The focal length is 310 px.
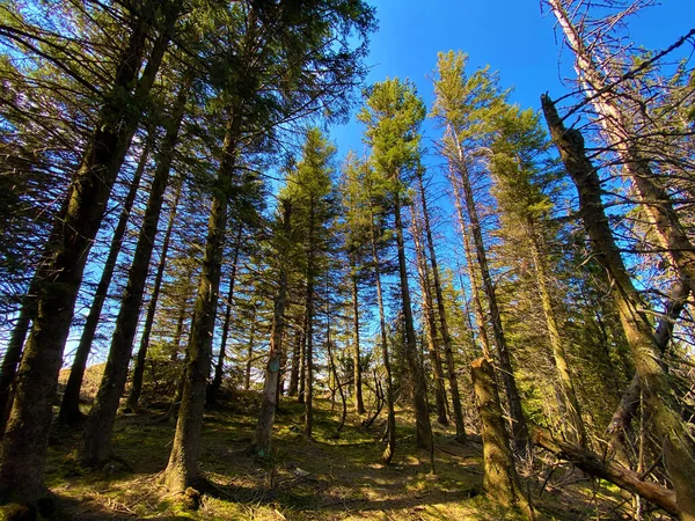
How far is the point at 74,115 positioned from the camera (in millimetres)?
4664

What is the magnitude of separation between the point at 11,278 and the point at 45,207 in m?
1.05

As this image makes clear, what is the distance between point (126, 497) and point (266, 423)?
3.59 m

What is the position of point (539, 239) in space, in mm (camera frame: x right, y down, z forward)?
(6643, -743, 10672)

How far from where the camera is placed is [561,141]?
372 cm

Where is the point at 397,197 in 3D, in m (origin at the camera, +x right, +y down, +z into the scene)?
(2.02, -2.53, 12.34)

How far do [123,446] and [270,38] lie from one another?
9.56 meters

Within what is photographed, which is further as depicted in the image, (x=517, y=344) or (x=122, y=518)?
(x=517, y=344)

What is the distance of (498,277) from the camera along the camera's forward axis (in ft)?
33.8

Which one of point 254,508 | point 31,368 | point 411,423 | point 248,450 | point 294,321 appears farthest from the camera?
point 411,423

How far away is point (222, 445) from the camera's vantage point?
328 inches

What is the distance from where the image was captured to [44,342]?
3807 millimetres

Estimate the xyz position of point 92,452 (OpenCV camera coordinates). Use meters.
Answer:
(-4.70, 3.53, 5.66)

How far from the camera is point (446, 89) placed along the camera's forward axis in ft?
43.3

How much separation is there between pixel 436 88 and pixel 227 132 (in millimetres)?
11005

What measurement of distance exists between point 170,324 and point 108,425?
34.4ft

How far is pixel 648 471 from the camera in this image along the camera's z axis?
284cm

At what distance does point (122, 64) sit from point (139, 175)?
2561 mm

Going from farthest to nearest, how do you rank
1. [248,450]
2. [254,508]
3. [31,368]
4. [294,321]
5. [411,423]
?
1. [411,423]
2. [294,321]
3. [248,450]
4. [254,508]
5. [31,368]

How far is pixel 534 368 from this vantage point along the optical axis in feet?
39.0

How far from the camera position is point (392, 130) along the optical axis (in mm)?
12211

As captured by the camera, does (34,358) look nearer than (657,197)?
Yes
